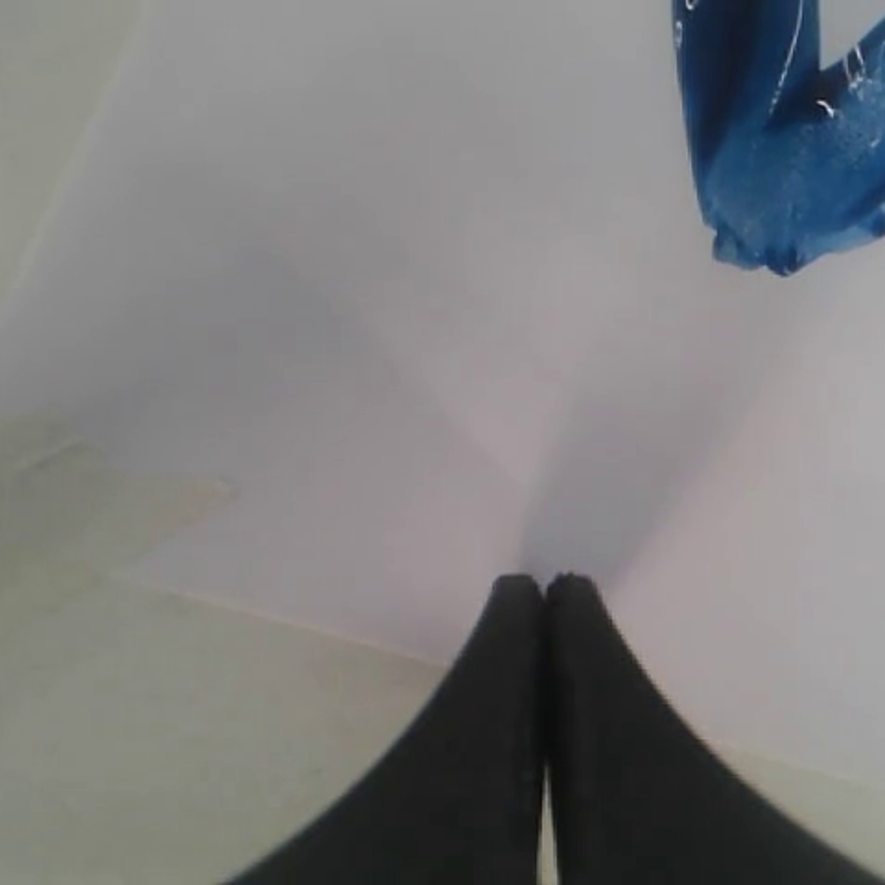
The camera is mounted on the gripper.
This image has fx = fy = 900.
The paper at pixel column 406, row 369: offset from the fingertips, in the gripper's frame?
1.8 centimetres left / 3.4 centimetres up / 1.3 centimetres forward
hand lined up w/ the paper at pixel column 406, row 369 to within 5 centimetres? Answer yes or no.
yes
